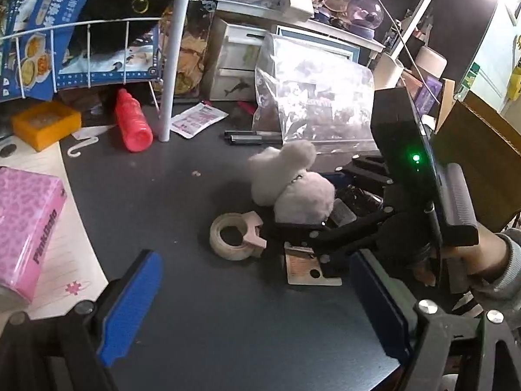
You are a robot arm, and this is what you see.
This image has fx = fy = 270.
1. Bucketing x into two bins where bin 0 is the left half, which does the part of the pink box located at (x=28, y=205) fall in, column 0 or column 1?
Column 0.
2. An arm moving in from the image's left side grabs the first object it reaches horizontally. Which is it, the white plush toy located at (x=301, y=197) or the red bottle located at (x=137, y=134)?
The red bottle.
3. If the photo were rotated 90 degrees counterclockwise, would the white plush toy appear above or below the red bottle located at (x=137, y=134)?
Above.
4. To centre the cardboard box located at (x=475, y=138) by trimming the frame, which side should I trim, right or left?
Left.
